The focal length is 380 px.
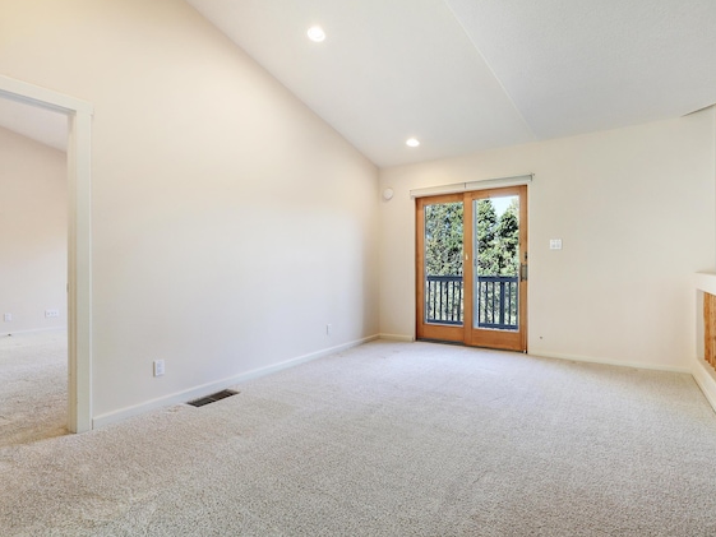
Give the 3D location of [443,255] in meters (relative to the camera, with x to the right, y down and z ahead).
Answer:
(1.17, -0.18, 5.19)

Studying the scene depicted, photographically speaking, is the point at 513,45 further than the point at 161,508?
Yes

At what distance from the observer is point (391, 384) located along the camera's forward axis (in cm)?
341

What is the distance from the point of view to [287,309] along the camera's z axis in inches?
159

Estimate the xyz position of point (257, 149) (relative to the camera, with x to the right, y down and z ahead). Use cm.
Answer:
(-97, -115, 369)

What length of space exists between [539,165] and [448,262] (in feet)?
5.27

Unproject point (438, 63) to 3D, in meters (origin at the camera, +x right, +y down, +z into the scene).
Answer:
(0.71, -1.80, 3.33)

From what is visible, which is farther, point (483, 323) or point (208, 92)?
point (483, 323)

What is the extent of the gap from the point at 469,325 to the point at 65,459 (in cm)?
420

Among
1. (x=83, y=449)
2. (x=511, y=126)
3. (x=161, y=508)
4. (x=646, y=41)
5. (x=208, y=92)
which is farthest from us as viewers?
(x=511, y=126)

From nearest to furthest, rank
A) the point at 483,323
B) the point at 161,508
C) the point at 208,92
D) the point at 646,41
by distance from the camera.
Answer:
1. the point at 161,508
2. the point at 646,41
3. the point at 208,92
4. the point at 483,323

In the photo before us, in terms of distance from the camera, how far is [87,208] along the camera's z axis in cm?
246

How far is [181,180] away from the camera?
3.04 m

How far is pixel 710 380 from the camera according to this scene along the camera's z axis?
2.93 metres

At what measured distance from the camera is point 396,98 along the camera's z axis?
3933mm

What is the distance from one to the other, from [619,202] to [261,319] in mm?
3882

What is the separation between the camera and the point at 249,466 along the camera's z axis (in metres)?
1.99

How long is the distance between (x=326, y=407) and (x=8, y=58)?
293 centimetres

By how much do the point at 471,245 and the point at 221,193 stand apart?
10.2 feet

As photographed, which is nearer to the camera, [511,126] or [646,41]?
[646,41]

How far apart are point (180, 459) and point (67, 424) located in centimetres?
105

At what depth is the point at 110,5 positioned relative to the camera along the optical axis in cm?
261

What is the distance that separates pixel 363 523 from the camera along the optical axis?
60.1 inches
